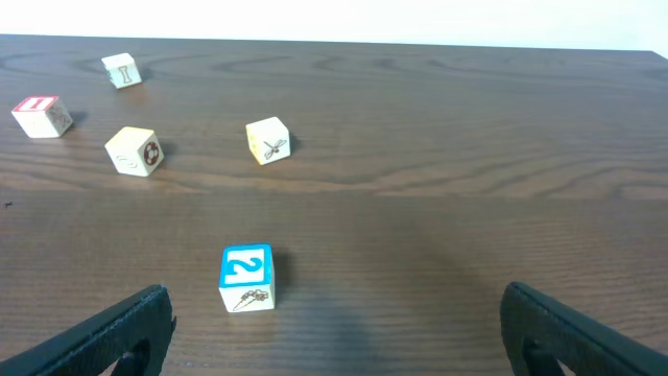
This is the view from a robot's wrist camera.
Query: Turned upside down, would this picture show the pale cube located at (40, 113) on the gripper's right?
(A) yes
(B) no
Result: A
Query: If the pale cube located at (40, 113) is nudged a bit to the right in the camera view, does the horizontal gap between it and the block located at (246, 264) shrink?
(A) yes
(B) no
Result: A
Query: To focus on the pale cube located at (40, 113) instead of the block located at (246, 264), should a photographer set the lens nearer or farther?
(A) farther
(B) nearer
Result: A
Query: To focus on the block located at (246, 264) instead of the pale cube located at (40, 113), should a photographer set the lens nearer or farther?
(A) nearer
(B) farther
Result: A
Query: To extend this photo's scene beyond the gripper, continuing away from the block located at (246, 264), should I add canvas on the right or left edge?
(A) left
(B) right
Result: B
